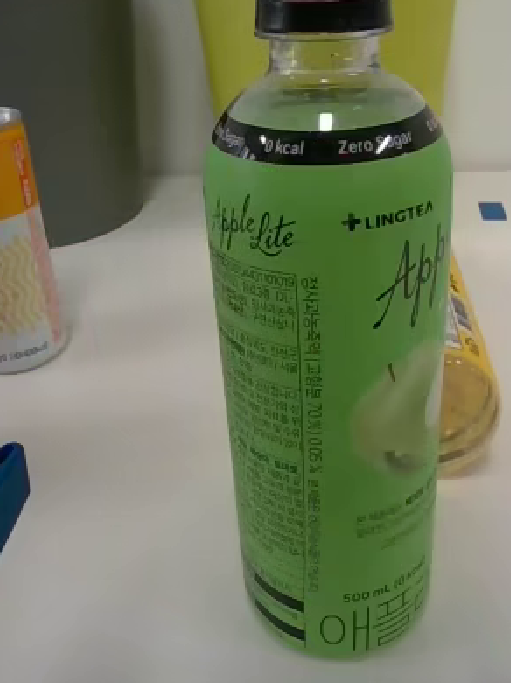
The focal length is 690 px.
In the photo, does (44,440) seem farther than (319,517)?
Yes

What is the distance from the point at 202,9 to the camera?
439 mm

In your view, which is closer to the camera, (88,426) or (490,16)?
(88,426)

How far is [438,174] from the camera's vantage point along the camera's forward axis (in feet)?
0.497

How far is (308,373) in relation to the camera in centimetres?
16.9

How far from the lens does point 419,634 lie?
236 mm

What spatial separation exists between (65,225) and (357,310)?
40.4 cm

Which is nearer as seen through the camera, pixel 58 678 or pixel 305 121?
pixel 305 121

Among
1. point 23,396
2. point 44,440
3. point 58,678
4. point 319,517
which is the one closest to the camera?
point 319,517

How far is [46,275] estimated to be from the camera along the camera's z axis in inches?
14.46

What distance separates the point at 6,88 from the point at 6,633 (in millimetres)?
345

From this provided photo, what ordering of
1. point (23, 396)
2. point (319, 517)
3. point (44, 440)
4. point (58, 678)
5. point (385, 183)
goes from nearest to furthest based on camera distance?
point (385, 183), point (319, 517), point (58, 678), point (44, 440), point (23, 396)

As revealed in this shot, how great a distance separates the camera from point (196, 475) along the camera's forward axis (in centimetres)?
30.7

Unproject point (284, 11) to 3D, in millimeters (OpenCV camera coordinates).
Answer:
(6, -72, 143)

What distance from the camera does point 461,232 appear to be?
0.504 metres

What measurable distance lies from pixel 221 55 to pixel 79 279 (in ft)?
0.595

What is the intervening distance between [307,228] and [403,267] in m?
0.025

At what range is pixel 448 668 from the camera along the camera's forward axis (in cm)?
22.6

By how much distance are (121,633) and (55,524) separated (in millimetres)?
62

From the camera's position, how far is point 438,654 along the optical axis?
0.230 metres

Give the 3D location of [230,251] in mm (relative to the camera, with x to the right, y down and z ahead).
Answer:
(-6, -22, 164)

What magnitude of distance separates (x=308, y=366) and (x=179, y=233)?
0.383m

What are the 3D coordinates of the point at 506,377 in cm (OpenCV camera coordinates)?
(12.8, 1.8, 34.9)
